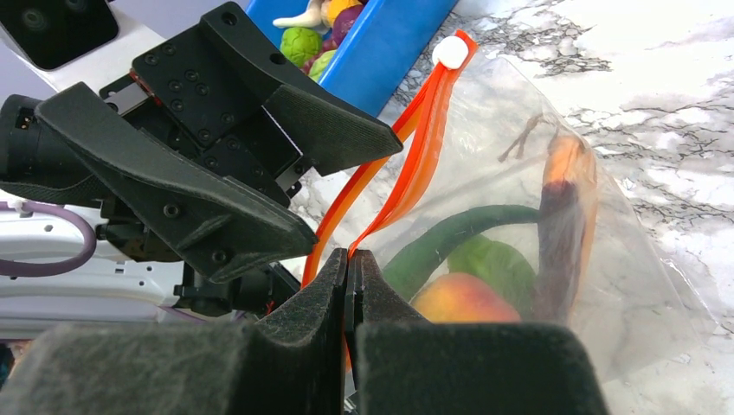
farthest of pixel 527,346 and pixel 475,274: pixel 475,274
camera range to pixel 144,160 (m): 0.144
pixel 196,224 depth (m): 0.163
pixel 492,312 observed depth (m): 0.236
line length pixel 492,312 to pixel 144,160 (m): 0.206
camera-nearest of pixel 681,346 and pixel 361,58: pixel 681,346
